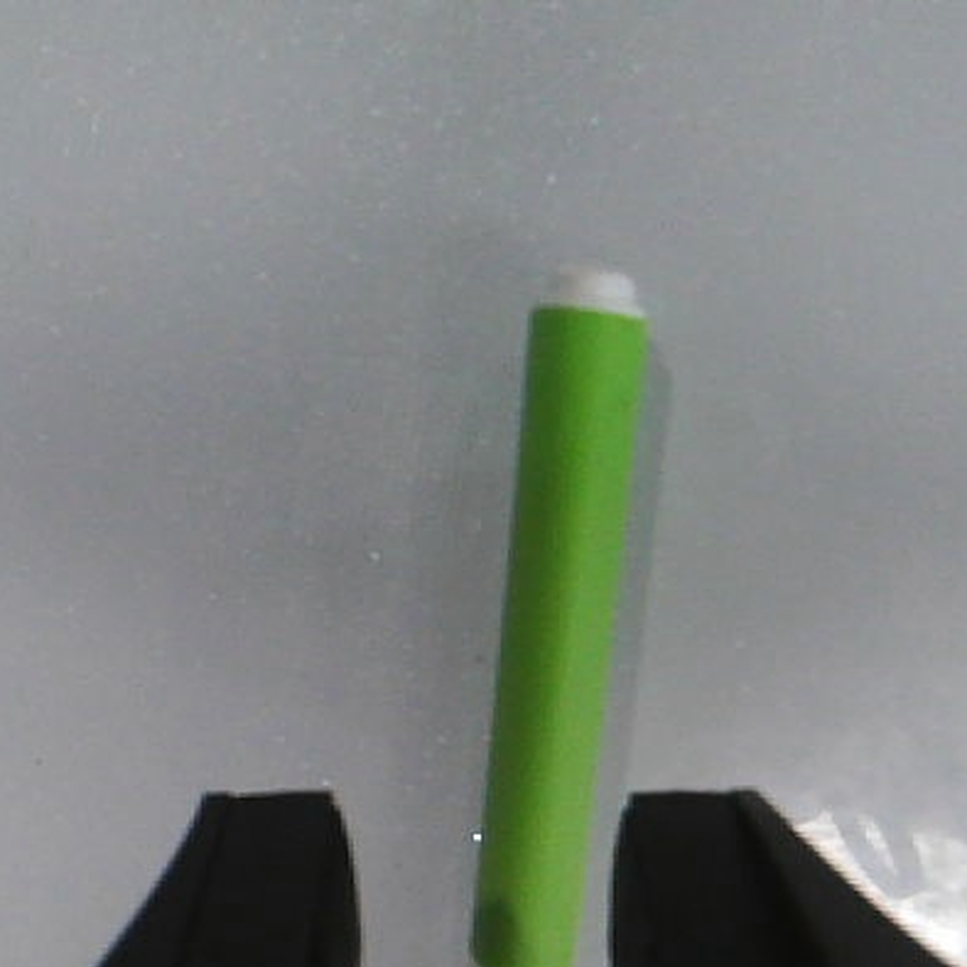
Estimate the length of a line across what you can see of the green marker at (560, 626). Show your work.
Real size ≈ 1.5 cm
Endpoints: (503, 621), (611, 632)
Apparent size = √((611 − 503)² + (632 − 621)²) = 109 px
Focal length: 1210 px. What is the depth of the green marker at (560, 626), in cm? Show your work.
Depth = focal length × real size ÷ apparent size = 1210 × 1.5 ÷ 109 = 16.7 cm
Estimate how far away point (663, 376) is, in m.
0.172
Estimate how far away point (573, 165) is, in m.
0.171
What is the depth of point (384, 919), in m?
0.186
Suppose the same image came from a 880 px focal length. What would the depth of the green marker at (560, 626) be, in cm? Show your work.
Depth = focal length × real size ÷ apparent size = 880 × 1.5 ÷ 109 = 12.1 cm
